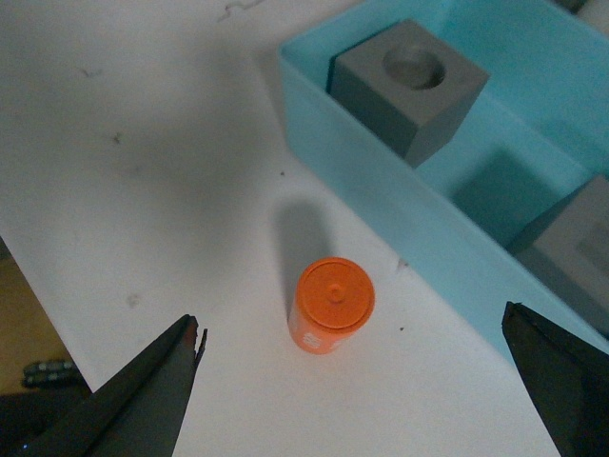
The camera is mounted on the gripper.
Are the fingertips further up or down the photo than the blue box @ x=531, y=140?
down
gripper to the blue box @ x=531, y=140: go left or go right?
right
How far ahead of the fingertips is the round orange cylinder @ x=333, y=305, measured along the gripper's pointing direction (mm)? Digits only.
85
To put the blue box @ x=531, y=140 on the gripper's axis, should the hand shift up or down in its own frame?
down
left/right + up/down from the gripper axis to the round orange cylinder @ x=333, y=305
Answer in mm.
7 to the right and 69 down
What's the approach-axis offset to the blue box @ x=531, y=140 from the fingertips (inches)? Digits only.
11.9
